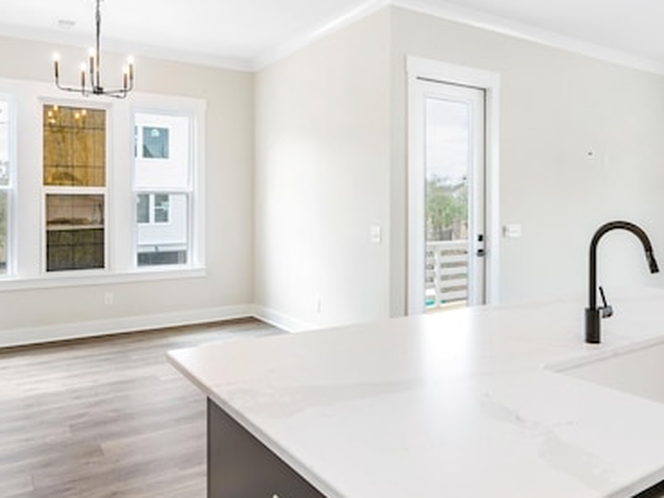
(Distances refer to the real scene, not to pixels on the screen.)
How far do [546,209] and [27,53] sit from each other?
481 cm

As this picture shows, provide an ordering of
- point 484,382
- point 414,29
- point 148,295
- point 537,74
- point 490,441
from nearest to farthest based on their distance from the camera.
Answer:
point 490,441 < point 484,382 < point 414,29 < point 537,74 < point 148,295

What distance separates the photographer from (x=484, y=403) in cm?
116

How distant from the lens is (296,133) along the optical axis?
534 cm

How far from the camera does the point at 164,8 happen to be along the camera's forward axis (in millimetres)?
4432

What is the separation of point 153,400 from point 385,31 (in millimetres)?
2965

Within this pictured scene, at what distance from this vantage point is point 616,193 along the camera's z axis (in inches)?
219

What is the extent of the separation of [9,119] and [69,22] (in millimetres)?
1022

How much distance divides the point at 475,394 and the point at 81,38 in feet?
17.3

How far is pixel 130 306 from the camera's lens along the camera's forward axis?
226 inches

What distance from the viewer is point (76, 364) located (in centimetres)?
463

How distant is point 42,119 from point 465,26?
12.5 feet

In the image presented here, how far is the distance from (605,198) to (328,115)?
9.48 ft

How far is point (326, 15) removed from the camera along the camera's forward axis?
14.8 ft

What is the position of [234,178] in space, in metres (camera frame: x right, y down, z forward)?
(-1.03, -0.76, 6.14)

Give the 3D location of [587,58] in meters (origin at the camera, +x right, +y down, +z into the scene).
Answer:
(2.45, -1.82, 5.18)

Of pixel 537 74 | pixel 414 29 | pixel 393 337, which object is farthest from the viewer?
pixel 537 74

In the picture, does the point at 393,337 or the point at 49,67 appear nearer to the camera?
the point at 393,337

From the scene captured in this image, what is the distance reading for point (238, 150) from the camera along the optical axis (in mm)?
6128

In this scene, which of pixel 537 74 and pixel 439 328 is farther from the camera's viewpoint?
pixel 537 74

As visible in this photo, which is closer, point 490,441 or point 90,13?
point 490,441

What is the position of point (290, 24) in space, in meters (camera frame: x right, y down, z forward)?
(-0.35, -1.93, 4.78)

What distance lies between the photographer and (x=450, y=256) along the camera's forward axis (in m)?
4.54
